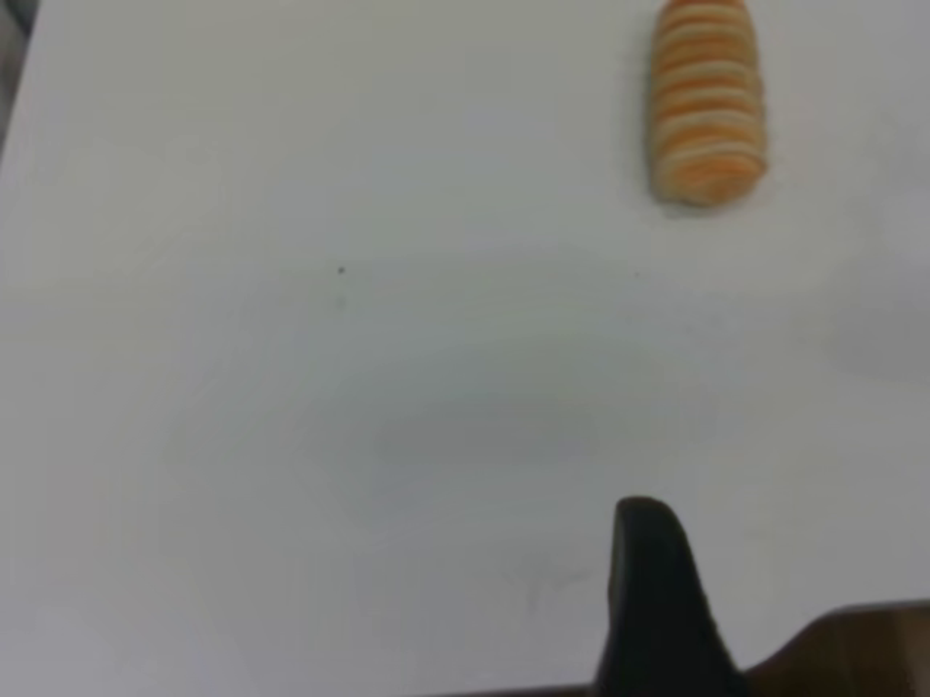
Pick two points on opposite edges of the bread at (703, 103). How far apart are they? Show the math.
Physical size ≈ 5.9 cm
Edges: (651, 103), (762, 103)
Size in the image = 762 − 651 = 111 px
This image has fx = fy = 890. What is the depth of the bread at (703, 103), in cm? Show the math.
Distance from the camera = focal length × physical size ÷ size in the image = 890 × 5.9 ÷ 111 = 47.3 cm
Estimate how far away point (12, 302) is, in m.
0.495
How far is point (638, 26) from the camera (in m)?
0.566
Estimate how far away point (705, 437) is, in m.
0.437
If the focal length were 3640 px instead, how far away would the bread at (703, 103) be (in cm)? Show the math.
Distance from the camera = focal length × physical size ÷ size in the image = 3640 × 5.9 ÷ 111 = 193.5 cm
